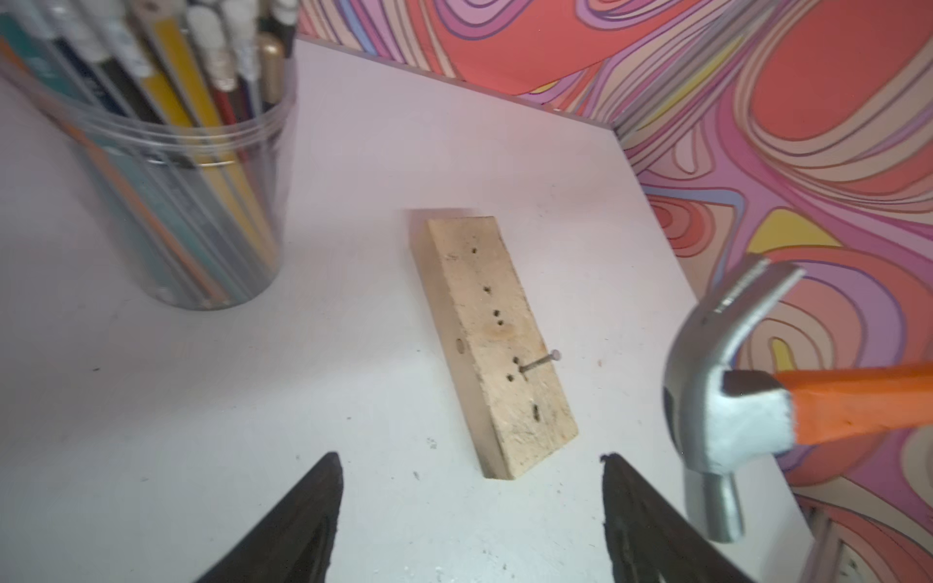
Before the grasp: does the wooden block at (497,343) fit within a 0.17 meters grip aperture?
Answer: Yes.
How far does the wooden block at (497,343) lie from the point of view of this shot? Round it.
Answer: 0.27 meters.
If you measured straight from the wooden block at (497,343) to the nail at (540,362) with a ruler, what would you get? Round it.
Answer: 0.04 meters.
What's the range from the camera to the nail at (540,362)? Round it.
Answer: 0.28 meters.
